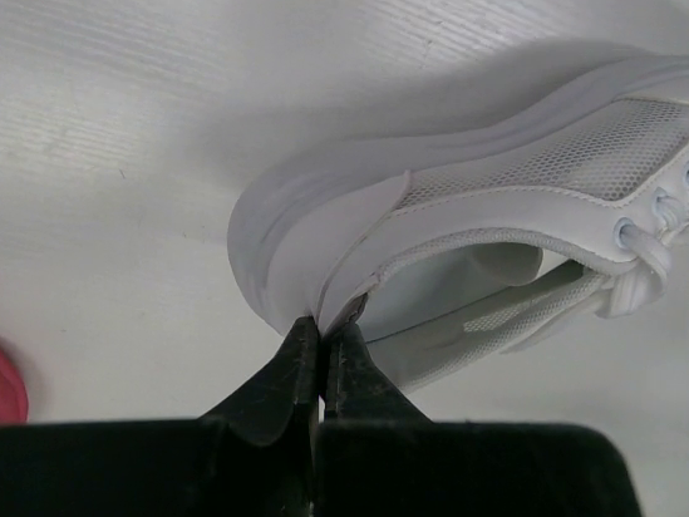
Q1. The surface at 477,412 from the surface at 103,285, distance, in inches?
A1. About 10.1 in, straight-line.

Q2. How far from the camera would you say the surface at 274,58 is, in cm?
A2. The depth is 22.2 cm.

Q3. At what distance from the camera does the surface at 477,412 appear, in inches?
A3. It's about 13.6 in away.

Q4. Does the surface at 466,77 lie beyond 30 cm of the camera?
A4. no

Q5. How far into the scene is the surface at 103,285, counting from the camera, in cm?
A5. The surface at 103,285 sits about 26.2 cm away.

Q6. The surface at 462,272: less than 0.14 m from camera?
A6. no

